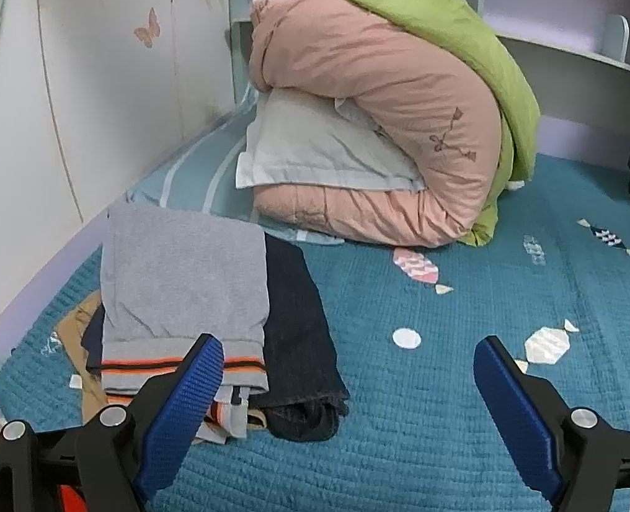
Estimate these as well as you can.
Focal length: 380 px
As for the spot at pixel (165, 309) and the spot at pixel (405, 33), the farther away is the spot at pixel (405, 33).
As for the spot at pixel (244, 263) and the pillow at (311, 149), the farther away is the pillow at (311, 149).
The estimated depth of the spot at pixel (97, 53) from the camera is 59 centimeters.
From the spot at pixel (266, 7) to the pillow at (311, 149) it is 31 centimeters.
